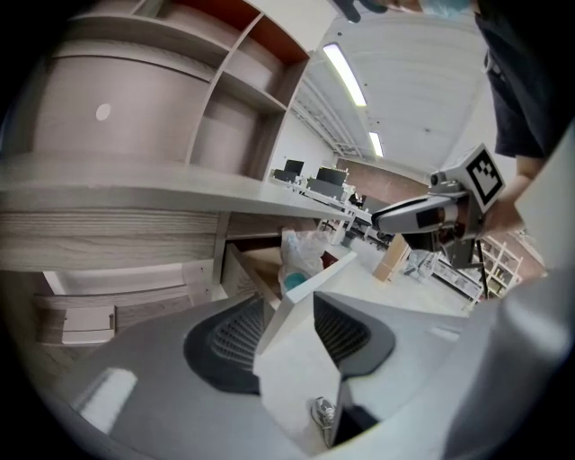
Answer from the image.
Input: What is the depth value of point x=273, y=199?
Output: approx. 13.9 cm
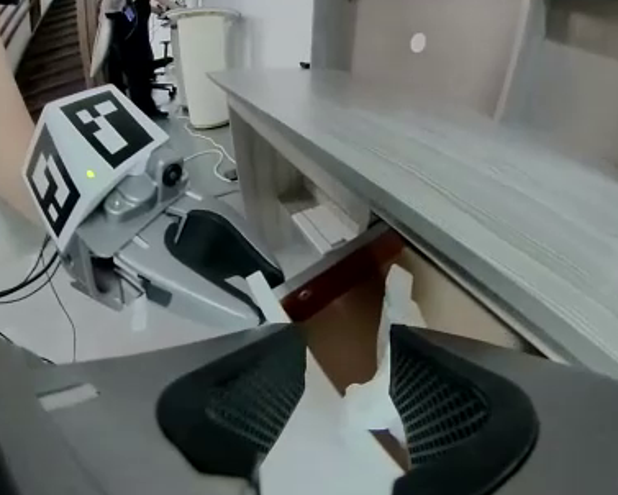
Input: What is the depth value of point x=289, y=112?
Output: approx. 25.0 cm
